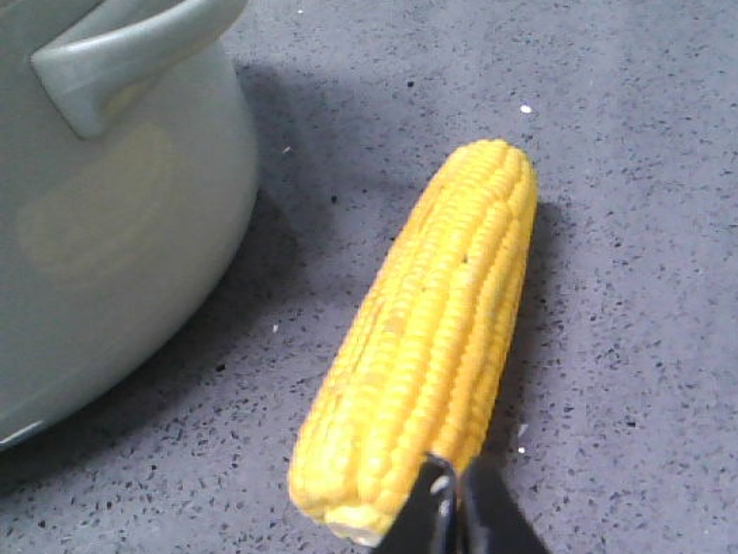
The speckled grey stone countertop at (731, 279) and the short bright yellow corn cob at (429, 336): which of them is farther from the lens?
Answer:
The speckled grey stone countertop.
Hey, how wide's the short bright yellow corn cob at (429, 336) (centimeters)?
Answer:
4.9 cm.
